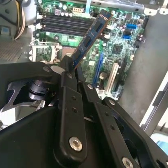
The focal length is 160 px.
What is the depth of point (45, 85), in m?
0.110
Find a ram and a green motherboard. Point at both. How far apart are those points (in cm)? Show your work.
Ram: at (92, 41), depth ≈ 13.4 cm
Green motherboard: at (118, 47), depth ≈ 38.1 cm
Gap across the image ≈ 10.9 cm
Depth gap = 38.1 − 13.4 = 24.7 cm
Distance = √(gap across the image² + depth gap²) = √(10.9² + 24.7²) = 27.0 cm
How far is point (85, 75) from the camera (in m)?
0.419
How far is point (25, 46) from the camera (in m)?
0.328
